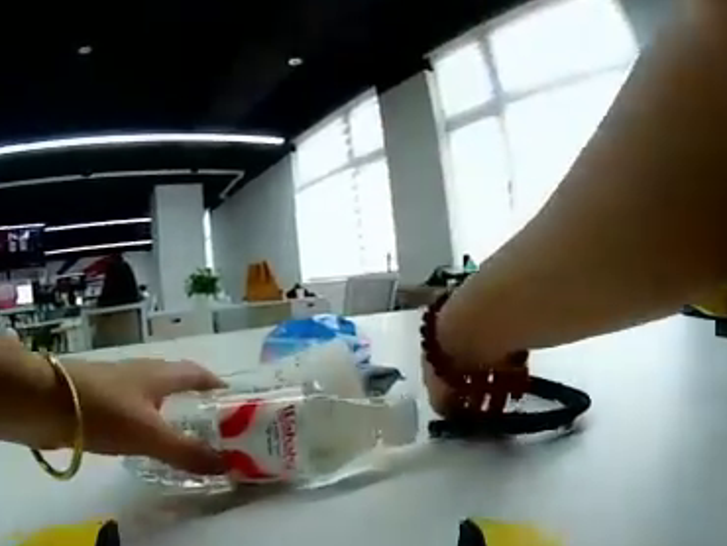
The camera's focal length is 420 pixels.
Seen from the camera, the surface at [272, 222] lies at a depth of 5.80 metres.
Of the surface at [344, 405] and the surface at [238, 173], the more remote from the camera is the surface at [238, 173].
The vector from the surface at [219, 158] to the surface at [344, 405] has a length of 5.94 metres.
Of the two, the surface at [197, 415] and the surface at [219, 158], the farther is the surface at [219, 158].
